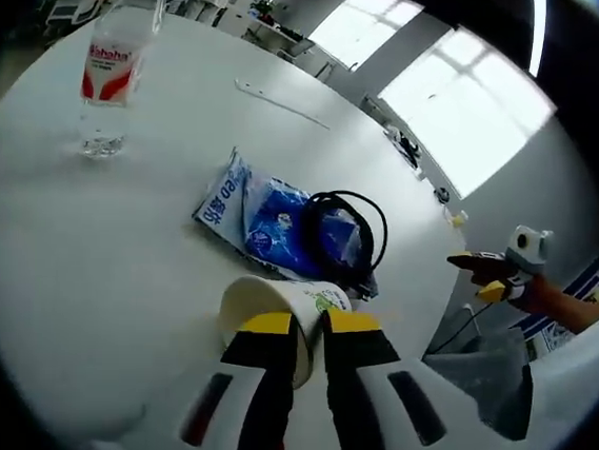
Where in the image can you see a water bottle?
(111, 56)

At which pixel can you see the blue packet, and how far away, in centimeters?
(274, 223), 21.1 centimeters

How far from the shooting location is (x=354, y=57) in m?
2.75

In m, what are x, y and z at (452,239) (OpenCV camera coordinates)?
(0.807, 0.090, 0.977)

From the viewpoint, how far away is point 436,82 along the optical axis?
1.96 m

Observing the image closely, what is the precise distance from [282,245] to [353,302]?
0.12 metres

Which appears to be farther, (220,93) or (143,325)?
(220,93)

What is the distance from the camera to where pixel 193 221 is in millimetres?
178

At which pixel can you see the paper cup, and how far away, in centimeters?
[301, 296], 11.7 centimeters

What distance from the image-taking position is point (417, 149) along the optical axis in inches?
60.51

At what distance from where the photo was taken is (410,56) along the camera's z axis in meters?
2.09

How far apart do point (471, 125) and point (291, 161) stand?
2.62m

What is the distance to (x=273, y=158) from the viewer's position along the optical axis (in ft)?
1.02

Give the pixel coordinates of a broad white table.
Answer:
(63,256)

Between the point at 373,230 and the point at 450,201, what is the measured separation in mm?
2222

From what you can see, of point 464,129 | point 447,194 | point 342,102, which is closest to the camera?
point 342,102

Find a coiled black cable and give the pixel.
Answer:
[341, 237]

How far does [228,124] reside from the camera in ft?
0.95

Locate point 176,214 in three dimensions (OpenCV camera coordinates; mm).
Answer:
(-106, -8, 171)

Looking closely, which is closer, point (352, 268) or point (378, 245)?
point (352, 268)

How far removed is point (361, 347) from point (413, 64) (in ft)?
10.90

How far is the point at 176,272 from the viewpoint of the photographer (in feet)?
0.48
